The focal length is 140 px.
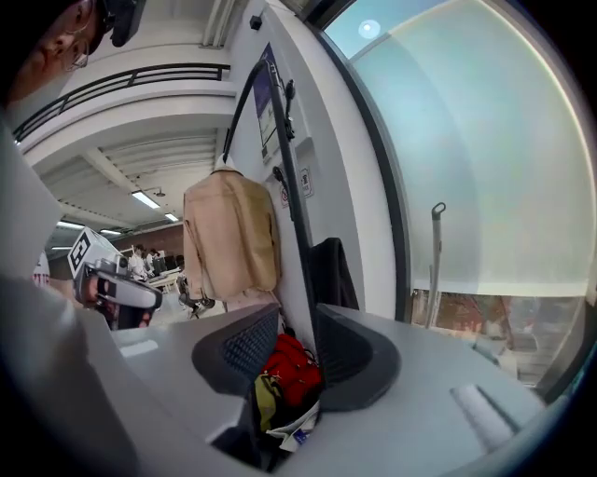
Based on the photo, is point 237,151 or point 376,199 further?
point 237,151

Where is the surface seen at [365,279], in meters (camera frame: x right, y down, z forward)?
(0.201, 0.128, 0.385)

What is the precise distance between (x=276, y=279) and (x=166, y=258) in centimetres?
512.5

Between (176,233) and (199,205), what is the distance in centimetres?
578.1

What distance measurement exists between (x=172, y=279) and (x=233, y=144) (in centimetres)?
397.5

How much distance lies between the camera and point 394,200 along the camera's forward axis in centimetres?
47.9

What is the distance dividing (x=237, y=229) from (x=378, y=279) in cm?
72.3

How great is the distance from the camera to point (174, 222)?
444.2 centimetres

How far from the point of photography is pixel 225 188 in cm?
73.3

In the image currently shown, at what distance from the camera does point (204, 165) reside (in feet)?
7.819

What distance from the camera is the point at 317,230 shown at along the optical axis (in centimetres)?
54.0

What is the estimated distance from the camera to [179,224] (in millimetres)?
4546

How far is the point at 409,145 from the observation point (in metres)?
0.438

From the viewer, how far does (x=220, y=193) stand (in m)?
0.717

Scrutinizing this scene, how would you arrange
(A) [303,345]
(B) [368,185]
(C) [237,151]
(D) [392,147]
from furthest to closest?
1. (C) [237,151]
2. (A) [303,345]
3. (D) [392,147]
4. (B) [368,185]

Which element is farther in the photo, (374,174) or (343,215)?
(374,174)

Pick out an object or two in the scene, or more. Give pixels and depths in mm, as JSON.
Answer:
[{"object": "bag", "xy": [332, 268], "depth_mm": 155}]

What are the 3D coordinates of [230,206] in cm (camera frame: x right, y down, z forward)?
(-37.6, -17.3, 74.6)
